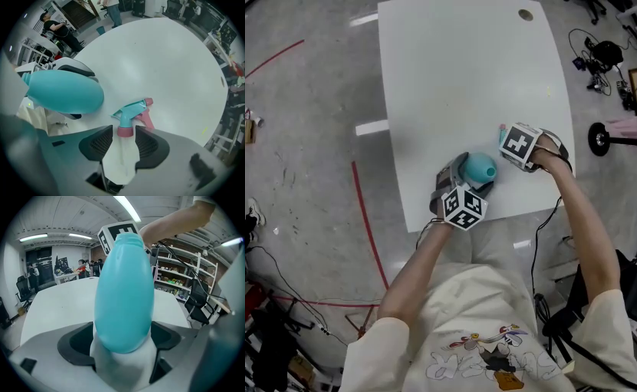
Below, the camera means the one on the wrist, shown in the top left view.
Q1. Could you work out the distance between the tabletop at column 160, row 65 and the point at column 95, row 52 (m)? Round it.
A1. 0.22 m

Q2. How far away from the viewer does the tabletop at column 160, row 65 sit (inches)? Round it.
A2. 5 in

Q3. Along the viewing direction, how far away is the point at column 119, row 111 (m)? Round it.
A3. 0.13 m

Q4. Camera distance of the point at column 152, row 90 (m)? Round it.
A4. 0.12 m

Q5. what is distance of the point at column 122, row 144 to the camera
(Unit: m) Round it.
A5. 0.13 m

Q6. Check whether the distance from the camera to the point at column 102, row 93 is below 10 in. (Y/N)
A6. Y

